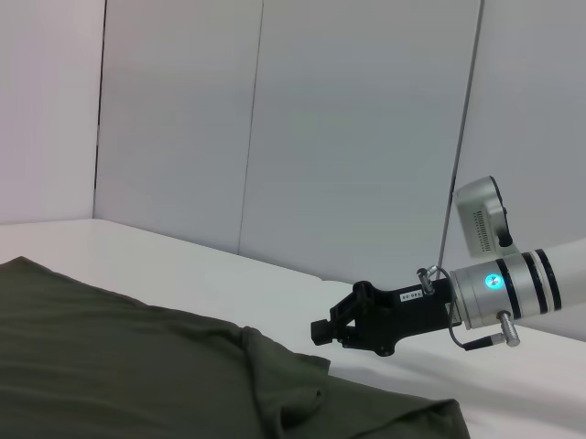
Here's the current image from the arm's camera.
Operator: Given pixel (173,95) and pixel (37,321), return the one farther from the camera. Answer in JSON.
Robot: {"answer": "pixel (173,95)"}
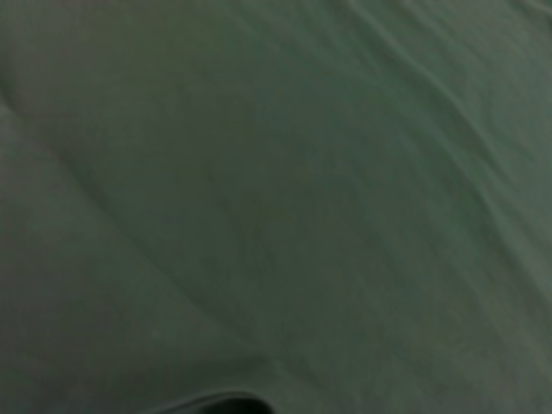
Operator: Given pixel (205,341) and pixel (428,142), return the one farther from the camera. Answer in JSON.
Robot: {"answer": "pixel (428,142)"}
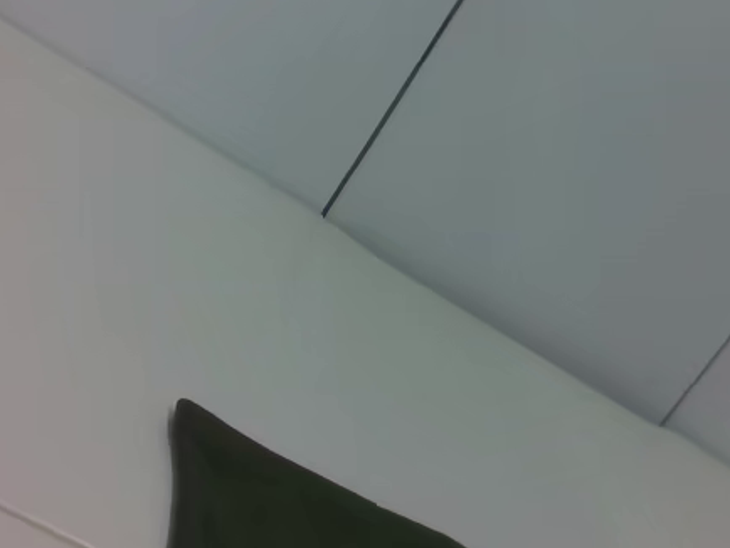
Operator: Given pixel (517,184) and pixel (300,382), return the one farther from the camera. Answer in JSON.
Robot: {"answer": "pixel (517,184)"}
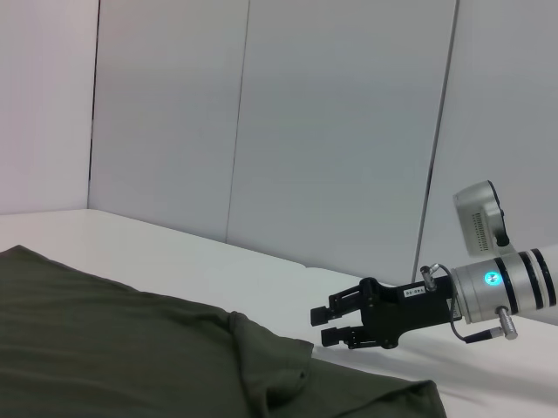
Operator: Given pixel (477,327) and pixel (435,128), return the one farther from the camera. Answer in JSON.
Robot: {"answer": "pixel (435,128)"}
